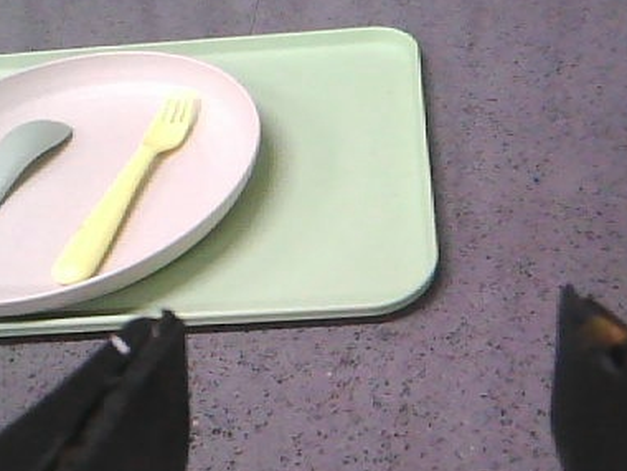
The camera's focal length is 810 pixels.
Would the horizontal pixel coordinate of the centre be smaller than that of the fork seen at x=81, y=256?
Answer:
no
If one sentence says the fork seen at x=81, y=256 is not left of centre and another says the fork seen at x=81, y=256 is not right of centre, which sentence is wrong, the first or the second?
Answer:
the first
